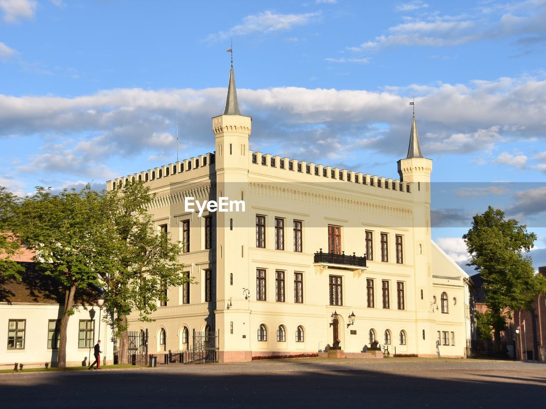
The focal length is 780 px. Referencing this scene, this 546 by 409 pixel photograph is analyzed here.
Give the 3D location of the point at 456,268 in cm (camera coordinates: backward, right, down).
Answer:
(-7594, 1790, 623)

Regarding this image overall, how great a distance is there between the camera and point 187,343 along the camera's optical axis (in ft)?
177

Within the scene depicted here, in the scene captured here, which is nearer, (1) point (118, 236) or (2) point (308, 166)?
(1) point (118, 236)

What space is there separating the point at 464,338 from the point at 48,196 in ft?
130

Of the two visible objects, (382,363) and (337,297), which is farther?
(337,297)

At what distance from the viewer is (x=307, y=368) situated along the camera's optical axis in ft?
129

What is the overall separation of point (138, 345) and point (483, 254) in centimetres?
2952

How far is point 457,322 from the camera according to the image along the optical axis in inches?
2652

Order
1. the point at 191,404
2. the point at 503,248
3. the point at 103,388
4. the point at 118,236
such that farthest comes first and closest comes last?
1. the point at 503,248
2. the point at 118,236
3. the point at 103,388
4. the point at 191,404

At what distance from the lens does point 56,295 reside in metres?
44.3

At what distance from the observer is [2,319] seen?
1641 inches

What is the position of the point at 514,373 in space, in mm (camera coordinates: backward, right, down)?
(-34151, 10586, 7409)

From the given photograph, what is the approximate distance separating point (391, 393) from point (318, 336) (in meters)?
34.1

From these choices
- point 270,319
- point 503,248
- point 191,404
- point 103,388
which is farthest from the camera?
point 503,248

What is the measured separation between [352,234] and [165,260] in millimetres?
16274

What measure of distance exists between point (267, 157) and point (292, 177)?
2.76m

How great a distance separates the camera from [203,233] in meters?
54.3

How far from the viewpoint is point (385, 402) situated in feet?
61.9

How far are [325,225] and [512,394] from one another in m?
36.6

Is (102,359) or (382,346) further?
(382,346)

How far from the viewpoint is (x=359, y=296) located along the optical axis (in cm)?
5891

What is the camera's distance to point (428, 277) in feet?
209

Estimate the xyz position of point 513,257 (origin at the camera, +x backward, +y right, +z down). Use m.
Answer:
(-63.81, 19.70, 4.37)
